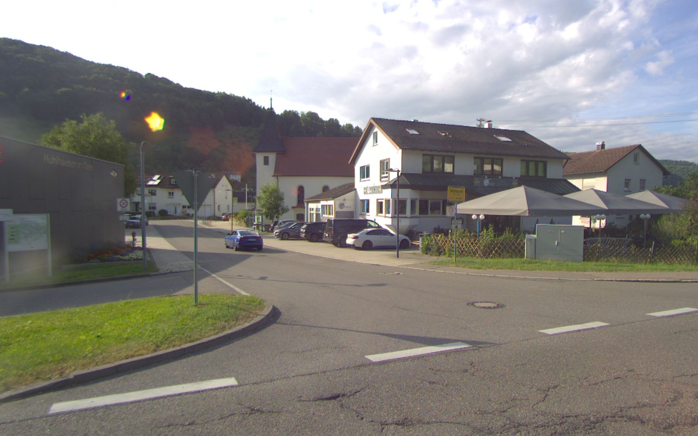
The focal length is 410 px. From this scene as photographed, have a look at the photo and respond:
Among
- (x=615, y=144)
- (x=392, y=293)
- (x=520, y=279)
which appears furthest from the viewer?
(x=615, y=144)

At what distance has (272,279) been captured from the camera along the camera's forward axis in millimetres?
12353

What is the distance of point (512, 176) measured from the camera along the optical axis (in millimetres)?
32086

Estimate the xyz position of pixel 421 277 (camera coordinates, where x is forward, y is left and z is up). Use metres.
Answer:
(12.39, -2.22, -1.77)

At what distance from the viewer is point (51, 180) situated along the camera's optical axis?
21137mm

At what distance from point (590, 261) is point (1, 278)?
2208 cm

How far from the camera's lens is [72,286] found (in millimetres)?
13142

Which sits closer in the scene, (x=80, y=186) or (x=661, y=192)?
(x=80, y=186)

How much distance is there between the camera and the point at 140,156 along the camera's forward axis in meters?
15.8

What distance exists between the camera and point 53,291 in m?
12.1

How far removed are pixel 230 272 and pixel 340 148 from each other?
53337 millimetres

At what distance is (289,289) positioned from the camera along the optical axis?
397 inches

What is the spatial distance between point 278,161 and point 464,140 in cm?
3745

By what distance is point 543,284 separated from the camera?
10.9m

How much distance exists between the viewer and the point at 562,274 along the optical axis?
13208 mm

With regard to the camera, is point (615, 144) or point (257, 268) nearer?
point (257, 268)

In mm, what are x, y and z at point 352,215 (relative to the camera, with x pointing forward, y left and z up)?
(39909, -295, 237)

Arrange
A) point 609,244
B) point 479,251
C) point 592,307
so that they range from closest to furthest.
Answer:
point 592,307 → point 609,244 → point 479,251

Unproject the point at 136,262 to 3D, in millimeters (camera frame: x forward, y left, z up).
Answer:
(16993, 8835, -1776)

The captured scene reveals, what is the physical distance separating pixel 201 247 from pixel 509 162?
82.6ft

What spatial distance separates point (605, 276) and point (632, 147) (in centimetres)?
3740

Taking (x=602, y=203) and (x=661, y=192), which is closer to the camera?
(x=602, y=203)

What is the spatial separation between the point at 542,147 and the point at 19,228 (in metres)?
36.6
